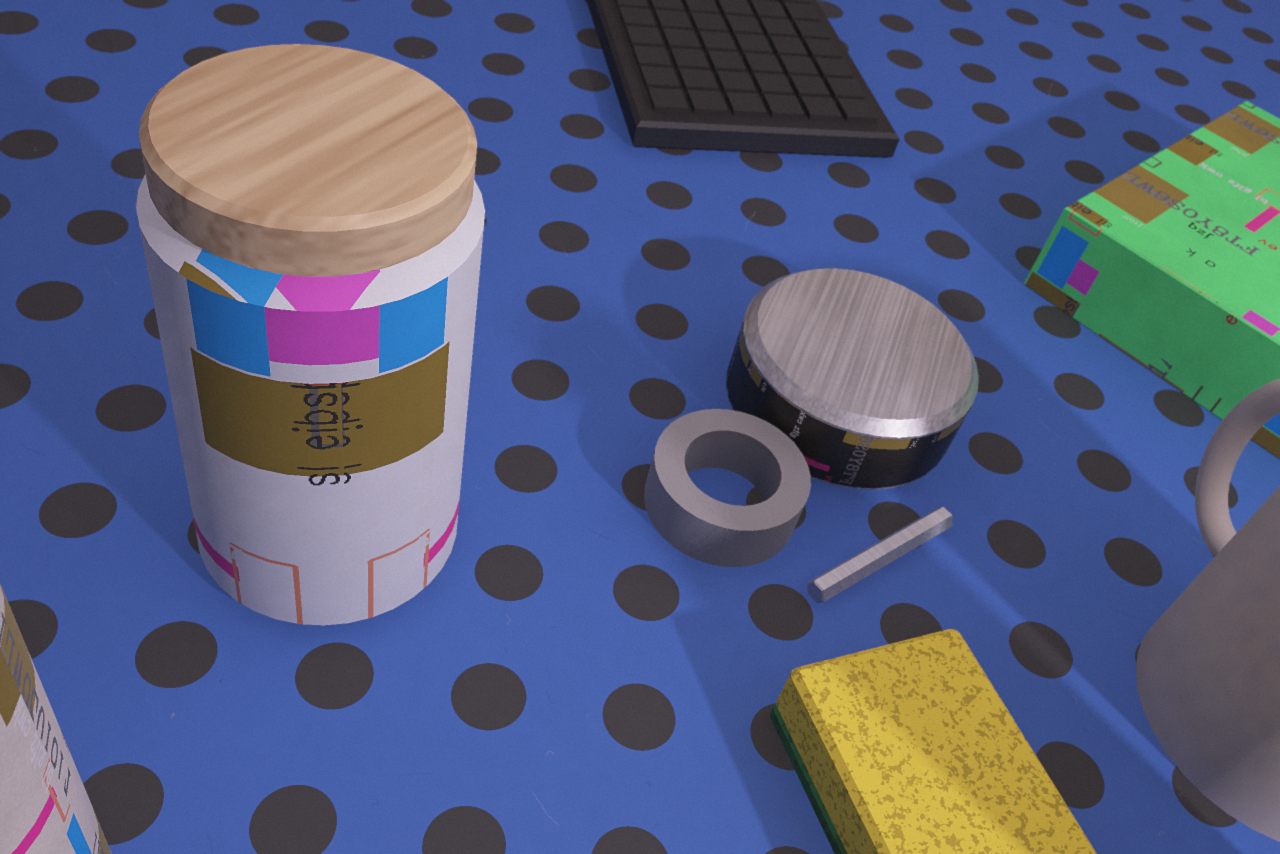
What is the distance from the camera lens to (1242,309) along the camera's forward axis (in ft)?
1.413

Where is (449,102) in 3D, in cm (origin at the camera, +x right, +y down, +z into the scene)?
(-4.3, -7.3, 25.2)

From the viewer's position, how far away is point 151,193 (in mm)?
229

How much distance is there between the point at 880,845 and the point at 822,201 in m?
0.312

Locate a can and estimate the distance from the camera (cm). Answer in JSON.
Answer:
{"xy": [853, 375], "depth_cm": 37.5}

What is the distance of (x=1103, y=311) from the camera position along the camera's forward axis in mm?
467

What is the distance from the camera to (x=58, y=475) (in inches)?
13.19

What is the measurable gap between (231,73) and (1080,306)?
360 millimetres

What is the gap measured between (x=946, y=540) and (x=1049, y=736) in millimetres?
73

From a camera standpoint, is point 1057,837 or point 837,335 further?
point 837,335

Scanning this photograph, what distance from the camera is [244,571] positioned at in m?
0.296

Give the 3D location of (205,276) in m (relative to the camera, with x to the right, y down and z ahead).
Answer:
(-0.088, -0.030, 0.226)

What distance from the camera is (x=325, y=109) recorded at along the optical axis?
0.792 ft

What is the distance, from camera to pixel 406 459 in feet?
0.897

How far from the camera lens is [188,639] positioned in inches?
12.04

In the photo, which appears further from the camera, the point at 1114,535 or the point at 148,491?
the point at 1114,535

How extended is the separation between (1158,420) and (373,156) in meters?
0.339

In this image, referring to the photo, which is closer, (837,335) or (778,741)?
(778,741)

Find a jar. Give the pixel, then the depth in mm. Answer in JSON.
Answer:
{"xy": [315, 319], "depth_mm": 229}
